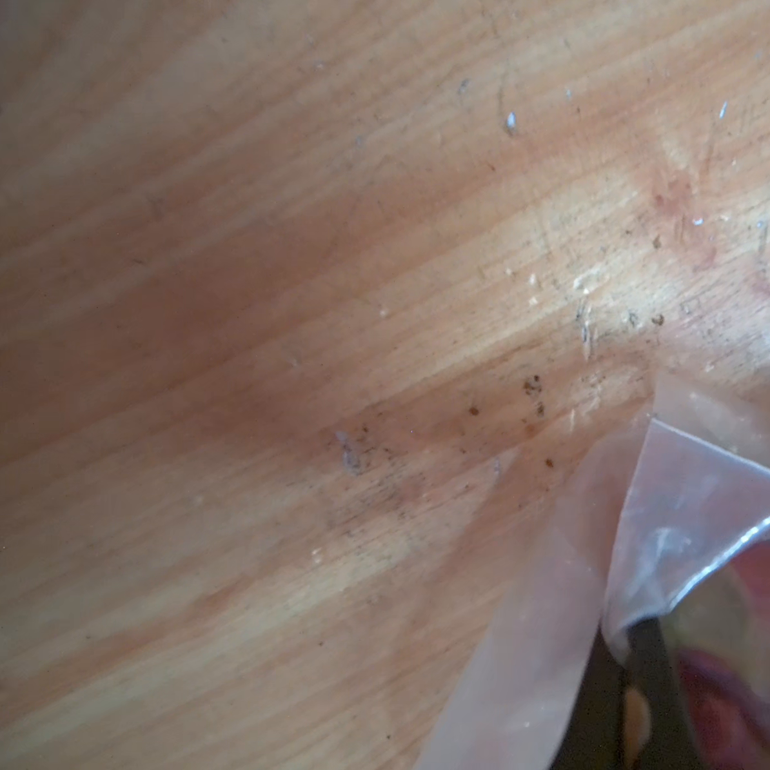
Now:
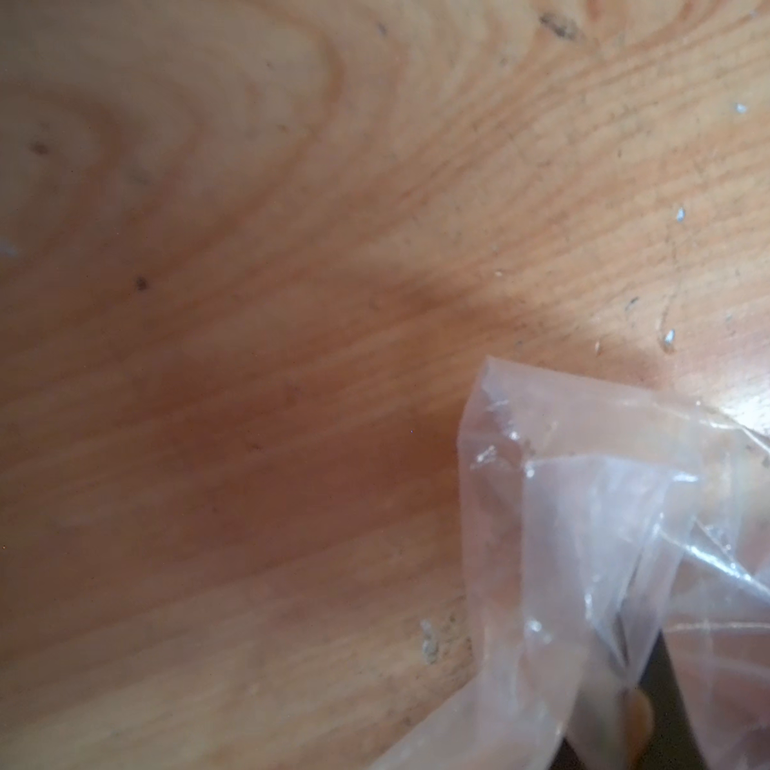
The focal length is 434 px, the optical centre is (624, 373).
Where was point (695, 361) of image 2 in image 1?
[545, 145]
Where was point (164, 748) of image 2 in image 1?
[132, 559]
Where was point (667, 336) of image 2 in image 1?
[509, 120]
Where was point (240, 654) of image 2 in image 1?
[176, 469]
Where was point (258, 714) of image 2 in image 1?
[207, 527]
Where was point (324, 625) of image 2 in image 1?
[244, 439]
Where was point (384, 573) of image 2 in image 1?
[287, 385]
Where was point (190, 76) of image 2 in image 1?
out of view
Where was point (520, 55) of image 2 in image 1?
out of view
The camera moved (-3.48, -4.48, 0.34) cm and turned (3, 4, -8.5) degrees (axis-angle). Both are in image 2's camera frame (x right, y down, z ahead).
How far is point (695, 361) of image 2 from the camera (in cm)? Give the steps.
In image 1: (545, 145)
Lens distortion: small, but non-square pixels can throw off triangulation
Estimated depth ≈ 9.9 cm
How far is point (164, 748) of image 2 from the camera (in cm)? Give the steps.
In image 1: (132, 559)
Lens distortion: small, but non-square pixels can throw off triangulation
Estimated depth ≈ 9.1 cm
